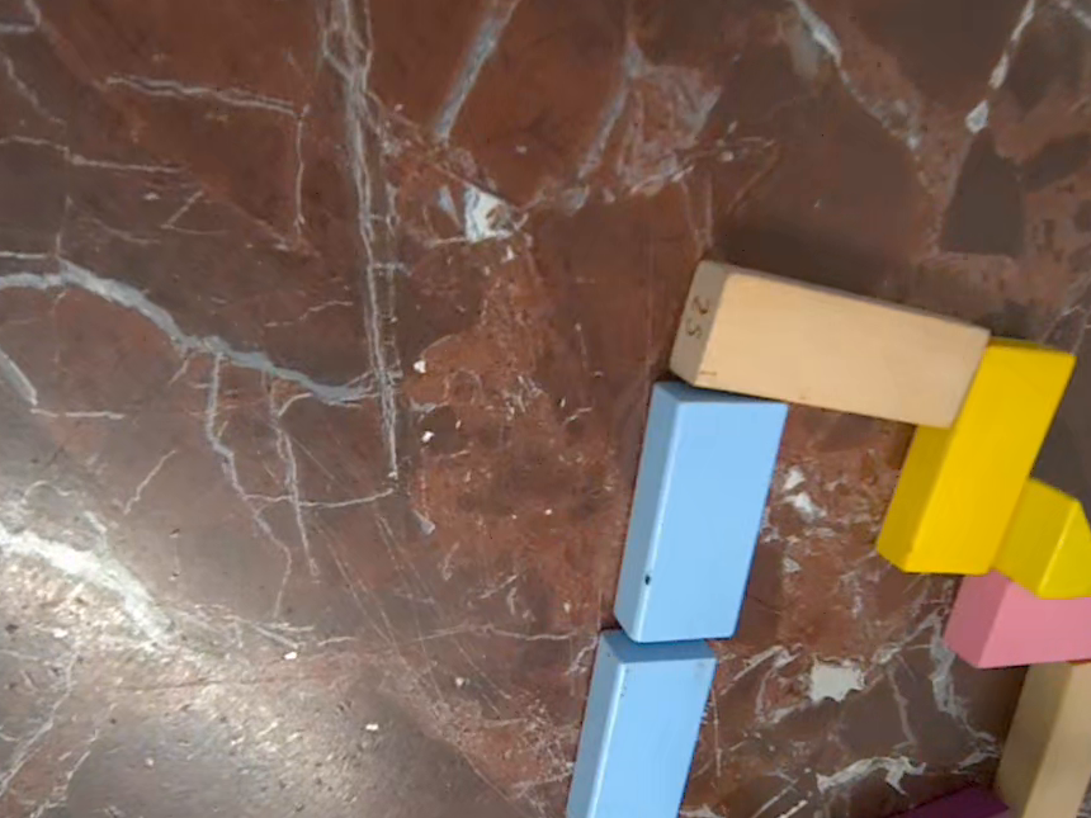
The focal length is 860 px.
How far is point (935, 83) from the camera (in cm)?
19.4
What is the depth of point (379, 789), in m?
0.235
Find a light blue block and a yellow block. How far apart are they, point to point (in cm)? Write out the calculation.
Light blue block: pixel (692, 521), depth ≈ 20.8 cm
Yellow block: pixel (971, 463), depth ≈ 22.3 cm
Offset in the image plane ≈ 7.8 cm
Depth offset = 22.3 − 20.8 = 1.5 cm
Total distance = √(offset in the image plane² + depth offset²) = √(7.8² + 1.5²) = 7.9 cm
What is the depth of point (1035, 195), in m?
0.213
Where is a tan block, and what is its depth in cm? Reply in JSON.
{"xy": [793, 341], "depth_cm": 19.5}
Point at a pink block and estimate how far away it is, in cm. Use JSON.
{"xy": [1012, 627], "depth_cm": 25.0}
